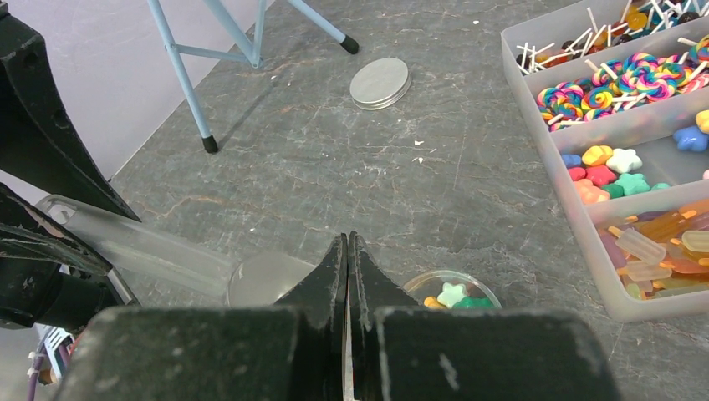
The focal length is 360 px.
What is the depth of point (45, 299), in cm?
41.4
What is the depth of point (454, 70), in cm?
44.9
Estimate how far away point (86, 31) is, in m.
0.601
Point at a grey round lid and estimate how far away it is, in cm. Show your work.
Pixel: (380, 83)
Endpoints: (352, 98), (408, 70)
Span in the image = sqrt((408 - 352)^2 + (98 - 70)^2) = 63 px
Actual span: about 8.1 cm
Distance from the camera = focal length * actual span / span in the image = 360 * 8.1 / 63 = 46.3 cm
